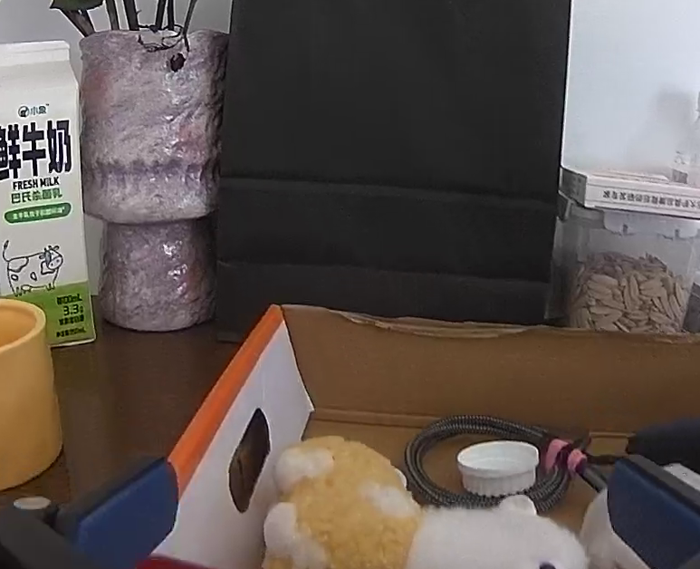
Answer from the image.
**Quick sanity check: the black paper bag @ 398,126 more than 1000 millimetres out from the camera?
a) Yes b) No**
b)

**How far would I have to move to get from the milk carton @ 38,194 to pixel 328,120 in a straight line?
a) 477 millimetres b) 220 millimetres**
b)

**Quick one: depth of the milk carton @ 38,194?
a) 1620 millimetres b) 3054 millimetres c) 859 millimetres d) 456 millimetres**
d)

